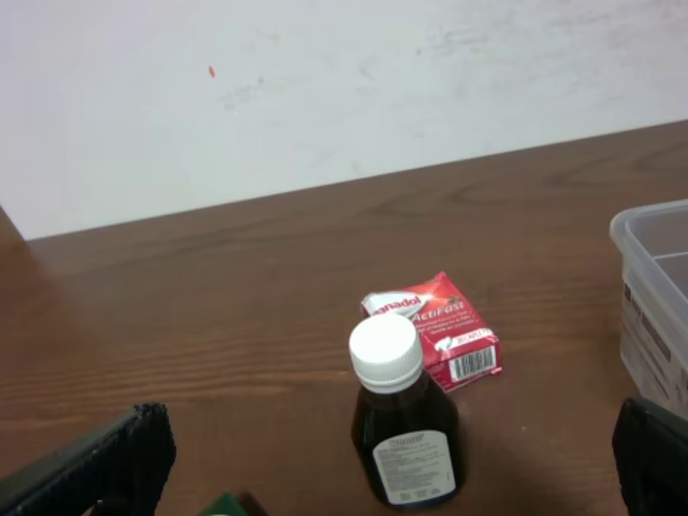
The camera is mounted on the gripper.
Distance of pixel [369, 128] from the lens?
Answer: Looks like 58.0 cm.
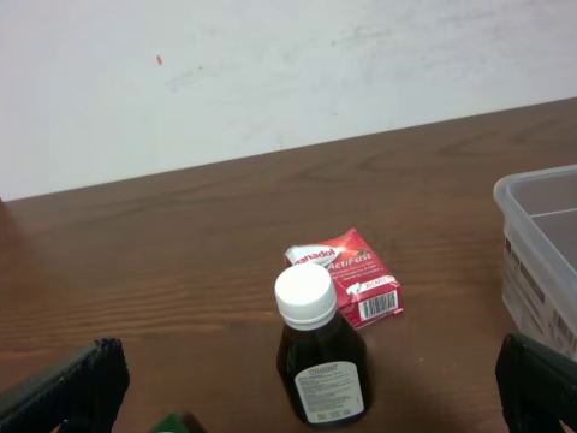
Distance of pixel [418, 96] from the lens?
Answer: Looks like 56.4 cm.
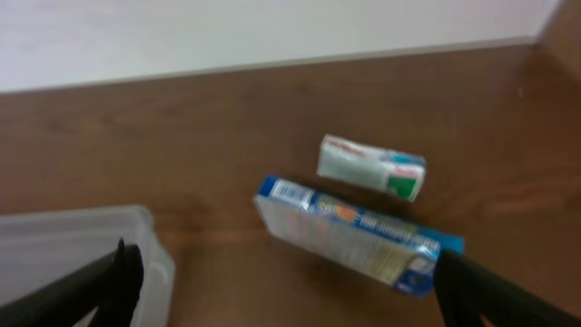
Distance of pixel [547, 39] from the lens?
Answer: Looks like 53.7 cm.
